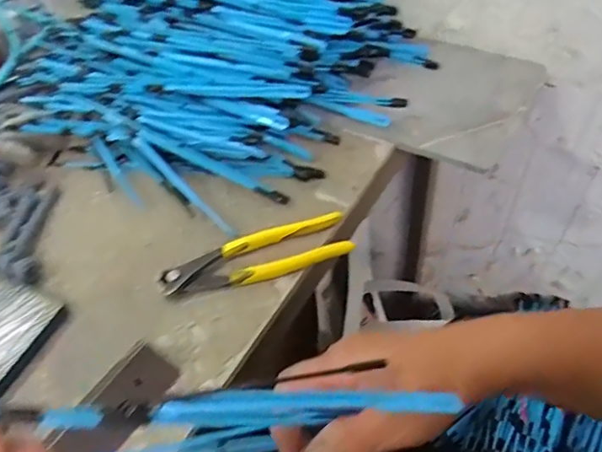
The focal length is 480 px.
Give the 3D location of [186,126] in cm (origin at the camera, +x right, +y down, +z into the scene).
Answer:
(-11.4, -9.9, 48.2)

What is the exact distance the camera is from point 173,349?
0.377m

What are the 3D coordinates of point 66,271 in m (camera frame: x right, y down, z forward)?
(-0.214, 0.042, 0.441)

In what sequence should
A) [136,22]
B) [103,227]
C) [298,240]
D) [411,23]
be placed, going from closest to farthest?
[298,240] → [103,227] → [136,22] → [411,23]

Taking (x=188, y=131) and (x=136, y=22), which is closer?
(x=188, y=131)

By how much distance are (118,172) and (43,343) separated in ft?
0.595

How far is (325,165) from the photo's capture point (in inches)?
19.21

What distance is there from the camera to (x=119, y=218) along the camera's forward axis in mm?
477

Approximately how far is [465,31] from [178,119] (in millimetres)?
351

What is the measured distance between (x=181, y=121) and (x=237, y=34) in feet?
0.385

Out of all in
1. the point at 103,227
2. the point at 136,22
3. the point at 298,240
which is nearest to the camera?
the point at 298,240

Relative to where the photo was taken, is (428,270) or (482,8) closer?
(482,8)

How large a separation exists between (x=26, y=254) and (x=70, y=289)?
5.9 cm

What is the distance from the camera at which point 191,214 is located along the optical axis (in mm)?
451

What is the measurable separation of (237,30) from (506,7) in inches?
11.68

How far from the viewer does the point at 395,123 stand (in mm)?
502

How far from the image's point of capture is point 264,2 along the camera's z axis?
520mm

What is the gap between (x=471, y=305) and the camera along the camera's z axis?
0.943m

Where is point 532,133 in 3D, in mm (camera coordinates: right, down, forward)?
(299, -119, 617)

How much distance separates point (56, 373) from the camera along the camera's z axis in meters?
0.373

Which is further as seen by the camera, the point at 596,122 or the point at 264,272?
the point at 596,122

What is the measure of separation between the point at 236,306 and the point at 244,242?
0.193ft

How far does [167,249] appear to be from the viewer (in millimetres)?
447
